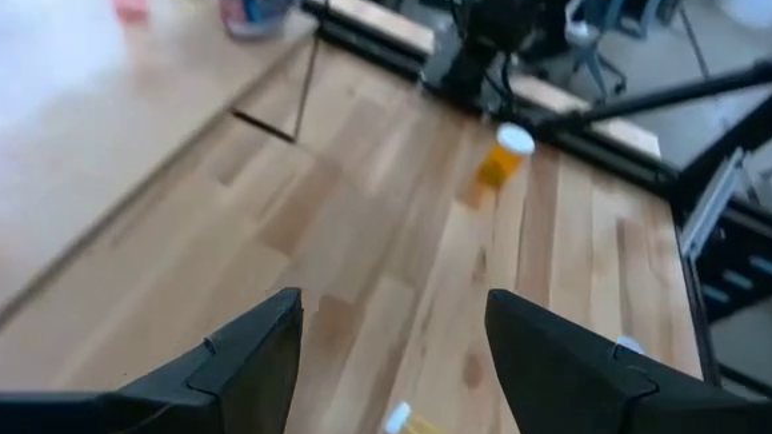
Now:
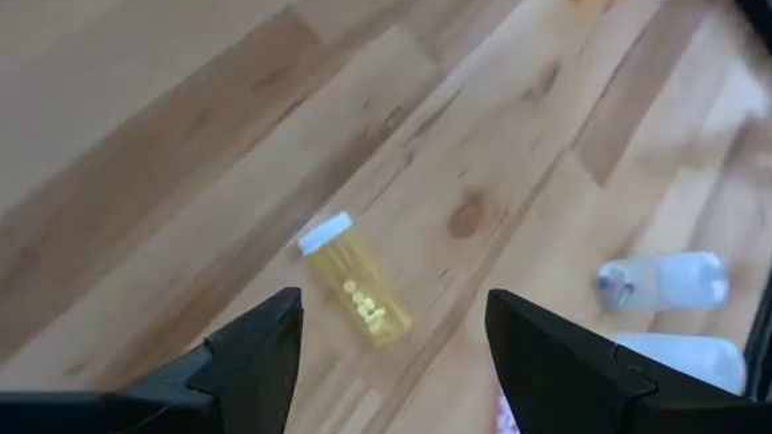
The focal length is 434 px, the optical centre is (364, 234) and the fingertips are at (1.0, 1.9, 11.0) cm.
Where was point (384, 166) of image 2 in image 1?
[412, 361]
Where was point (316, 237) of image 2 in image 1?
[394, 422]
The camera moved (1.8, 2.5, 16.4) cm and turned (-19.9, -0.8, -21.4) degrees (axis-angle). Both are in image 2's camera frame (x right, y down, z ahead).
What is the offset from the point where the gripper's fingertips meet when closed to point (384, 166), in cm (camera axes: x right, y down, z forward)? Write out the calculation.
Match in image 1: (412, 361)
Lens distortion: small
With the camera's turn undone = (412, 361) rotated by (19.9, 0.8, 21.4) degrees = (396, 220)
Disparity in y = 220 - 166 = 54 px
Pixels from centre = 220 - 234 = -14 px
Depth = (focal length · move down - pixels from centre · move ahead) / disparity = (434 · 2.5 - (-14) · 16.4) / 54 = (1085 - (-229.6)) / 54 = 1314.6 / 54 = 24.3 cm
Right of the camera = (x - centre x) · depth / focal length = (384 - 364) · 24.3 / 434 = 1.1 cm
Down from the camera = (y - centre y) · depth / focal length = (166 - 234) · 24.3 / 434 = -3.8 cm
From the fingertips = (right, down, depth) - fingertips = (1.1, -3.8, 24.3) - (1.0, 1.9, 11.0) = (0.1, -5.7, 13.3) cm
Between the fingers? no
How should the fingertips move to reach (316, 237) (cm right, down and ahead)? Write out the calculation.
Match in image 1: (394, 422)
Lens distortion: small
With the camera's turn undone = (394, 422) rotated by (19.9, 0.8, 21.4) degrees = (359, 263)
Disparity in x = 359 - 316 = 43 px
Pixels from centre = 359 - 364 = -5 px
Depth = (focal length · move right - pixels from centre · move ahead) / disparity = (434 · 1.8 - (-5) · 16.4) / 43 = (781.2 - (-82)) / 43 = 863.2 / 43 = 20.1 cm
Right of the camera = (x - centre x) · depth / focal length = (316 - 364) · 20.1 / 434 = -2.2 cm
Down from the camera = (y - centre y) · depth / focal length = (237 - 234) · 20.1 / 434 = 0.1 cm
From the fingertips = (right, down, depth) - fingertips = (-2.2, 0.1, 20.1) - (1.0, 1.9, 11.0) = (-3.2, -1.8, 9.1) cm
Between the fingers? no
